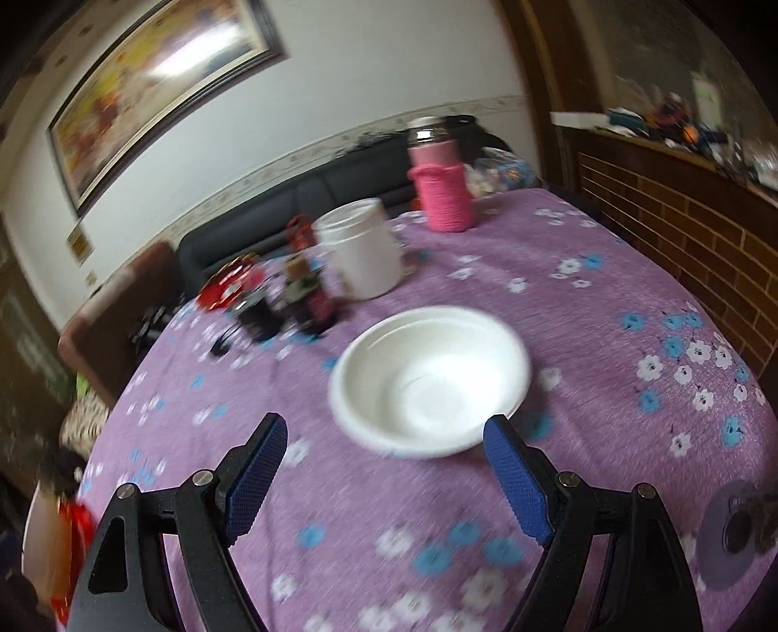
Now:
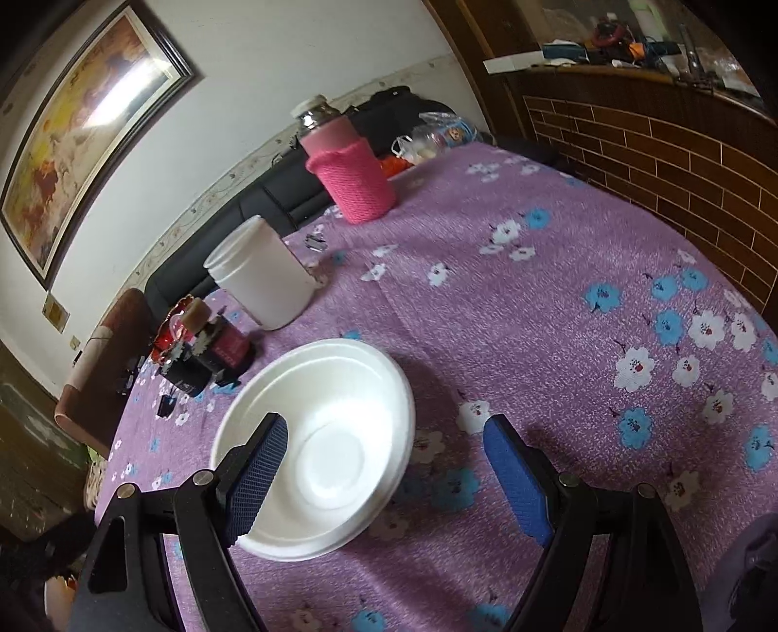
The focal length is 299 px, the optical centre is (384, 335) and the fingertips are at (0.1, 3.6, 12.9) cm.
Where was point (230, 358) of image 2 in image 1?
[319, 313]
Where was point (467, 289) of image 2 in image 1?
[541, 299]
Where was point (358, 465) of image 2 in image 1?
[457, 410]
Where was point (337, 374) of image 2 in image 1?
[454, 334]
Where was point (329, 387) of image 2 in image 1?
[443, 344]
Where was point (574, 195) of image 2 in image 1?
[620, 251]
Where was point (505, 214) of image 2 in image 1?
[569, 253]
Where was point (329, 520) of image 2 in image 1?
[424, 440]
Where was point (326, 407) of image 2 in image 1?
[436, 359]
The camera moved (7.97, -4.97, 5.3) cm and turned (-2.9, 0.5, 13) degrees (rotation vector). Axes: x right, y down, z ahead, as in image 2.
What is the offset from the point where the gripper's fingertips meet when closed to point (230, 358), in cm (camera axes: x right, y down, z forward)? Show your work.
Match in image 1: (319, 313)
Lens distortion: too large to triangulate
Depth by eye ≈ 28.5 cm
Right of the camera ≈ -16.2 cm
Down from the camera ≈ 2.5 cm
Offset = (right, down, depth) - fingertips = (-16.2, 2.5, 28.5) - (0.1, 3.6, 12.9) = (-16.3, -1.1, 15.6) cm
Would closing now pinch that exact spot? no
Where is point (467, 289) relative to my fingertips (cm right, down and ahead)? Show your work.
Match in image 1: (541, 299)
Lens distortion: too large to triangulate
Depth by eye ≈ 21.3 cm
Right of the camera ≈ 6.1 cm
Down from the camera ≈ -3.3 cm
Offset = (right, down, depth) - fingertips = (6.1, -3.3, 21.3) - (0.1, 3.6, 12.9) = (6.0, -6.9, 8.4) cm
Would closing now pinch that exact spot? no
